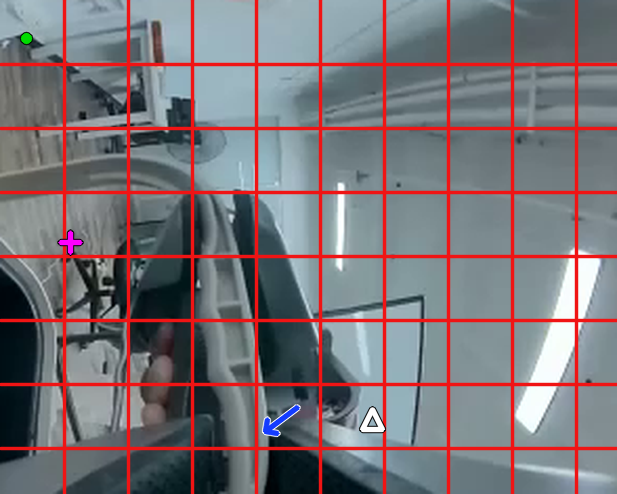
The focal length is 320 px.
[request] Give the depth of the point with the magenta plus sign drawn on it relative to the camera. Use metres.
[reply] 1.76
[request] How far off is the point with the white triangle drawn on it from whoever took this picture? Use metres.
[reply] 1.17
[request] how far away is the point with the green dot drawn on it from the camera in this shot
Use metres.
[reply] 1.12
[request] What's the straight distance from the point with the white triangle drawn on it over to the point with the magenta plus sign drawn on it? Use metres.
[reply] 2.08
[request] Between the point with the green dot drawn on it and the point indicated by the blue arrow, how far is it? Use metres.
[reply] 2.15
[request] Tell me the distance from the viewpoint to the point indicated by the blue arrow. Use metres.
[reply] 0.09
